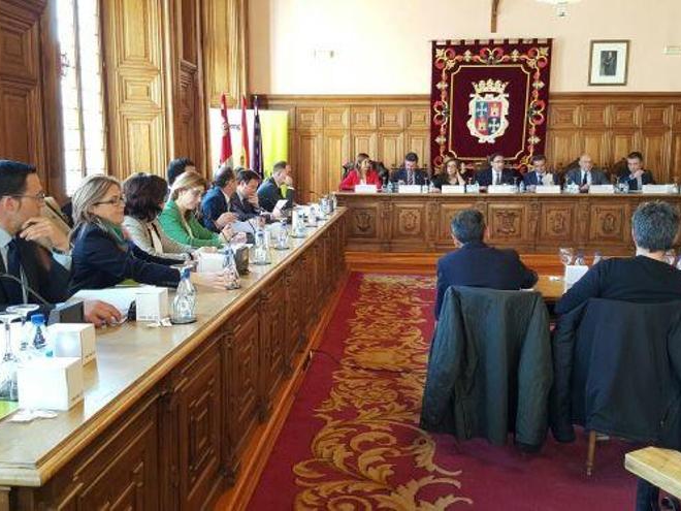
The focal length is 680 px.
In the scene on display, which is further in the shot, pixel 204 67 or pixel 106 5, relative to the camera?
pixel 204 67

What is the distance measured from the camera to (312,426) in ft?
11.9

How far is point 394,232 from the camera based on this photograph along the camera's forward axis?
922 cm

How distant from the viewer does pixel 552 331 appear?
320 cm

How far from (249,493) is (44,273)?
123 cm

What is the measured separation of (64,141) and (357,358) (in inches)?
110

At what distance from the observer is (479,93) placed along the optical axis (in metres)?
10.7

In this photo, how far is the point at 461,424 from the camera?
3.19 m

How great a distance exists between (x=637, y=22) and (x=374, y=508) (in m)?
9.84

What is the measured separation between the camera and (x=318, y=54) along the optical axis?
35.6 feet

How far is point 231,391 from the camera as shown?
2.82 metres

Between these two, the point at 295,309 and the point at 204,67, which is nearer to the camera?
the point at 295,309

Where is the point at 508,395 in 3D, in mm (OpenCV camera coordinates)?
(783, 655, 3152)

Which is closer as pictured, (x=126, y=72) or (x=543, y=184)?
(x=126, y=72)

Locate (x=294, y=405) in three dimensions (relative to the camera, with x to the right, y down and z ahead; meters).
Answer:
(-0.27, 0.87, 3.94)

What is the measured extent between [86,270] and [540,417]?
2104 millimetres

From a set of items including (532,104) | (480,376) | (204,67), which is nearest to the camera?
(480,376)

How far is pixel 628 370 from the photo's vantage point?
2.82 meters

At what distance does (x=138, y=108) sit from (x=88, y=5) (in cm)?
100

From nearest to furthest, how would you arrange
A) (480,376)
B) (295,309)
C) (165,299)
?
1. (165,299)
2. (480,376)
3. (295,309)

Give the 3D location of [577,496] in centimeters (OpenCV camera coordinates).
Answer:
(102, 104, 291)

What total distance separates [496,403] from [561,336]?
16.9 inches

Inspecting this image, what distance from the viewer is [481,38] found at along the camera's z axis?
34.6 ft
